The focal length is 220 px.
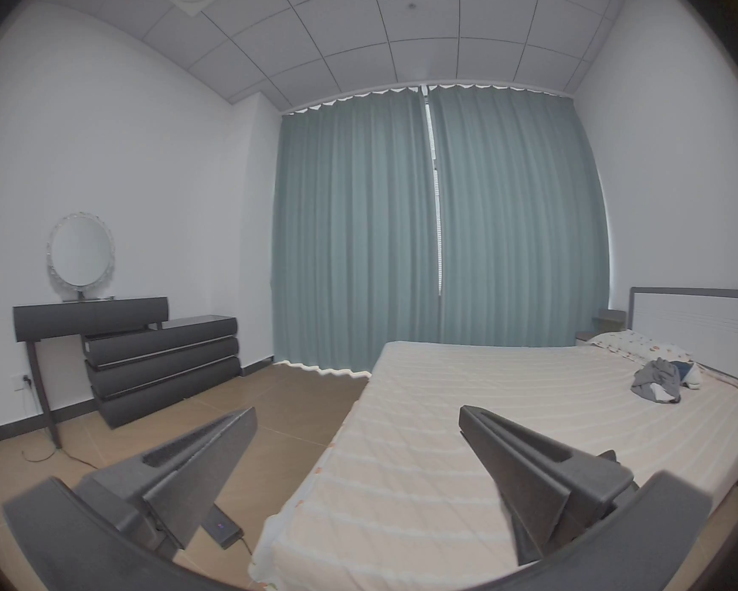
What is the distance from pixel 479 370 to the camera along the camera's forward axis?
3.196 feet

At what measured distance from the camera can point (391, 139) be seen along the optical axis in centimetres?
185.8

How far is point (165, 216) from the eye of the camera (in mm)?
1325

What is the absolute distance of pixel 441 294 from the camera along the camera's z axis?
5.941 feet

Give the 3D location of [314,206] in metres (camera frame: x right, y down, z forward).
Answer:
(-0.536, -0.887, 2.065)

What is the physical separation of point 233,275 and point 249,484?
64.93 inches

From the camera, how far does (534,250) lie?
160.3 cm

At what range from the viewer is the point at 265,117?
186.3cm

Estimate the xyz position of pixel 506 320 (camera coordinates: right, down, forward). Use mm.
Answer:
(1155, 203, 1677)

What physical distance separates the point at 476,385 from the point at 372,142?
2189mm

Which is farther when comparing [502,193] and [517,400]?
[502,193]

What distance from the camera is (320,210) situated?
6.721 feet

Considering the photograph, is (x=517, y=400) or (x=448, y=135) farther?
(x=448, y=135)

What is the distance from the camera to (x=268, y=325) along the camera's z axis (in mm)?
2155

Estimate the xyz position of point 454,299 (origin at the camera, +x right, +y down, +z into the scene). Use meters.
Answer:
(0.714, 0.031, 1.779)

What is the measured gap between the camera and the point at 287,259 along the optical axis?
84.45 inches

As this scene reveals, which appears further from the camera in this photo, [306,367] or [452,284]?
[306,367]

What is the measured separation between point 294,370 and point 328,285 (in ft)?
3.12

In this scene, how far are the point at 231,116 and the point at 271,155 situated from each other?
0.70 metres

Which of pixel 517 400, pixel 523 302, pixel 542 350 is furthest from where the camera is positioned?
pixel 523 302

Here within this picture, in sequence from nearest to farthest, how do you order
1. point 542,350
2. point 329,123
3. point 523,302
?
point 542,350 → point 523,302 → point 329,123

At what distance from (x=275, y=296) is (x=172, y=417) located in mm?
1464

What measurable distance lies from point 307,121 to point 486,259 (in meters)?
2.38
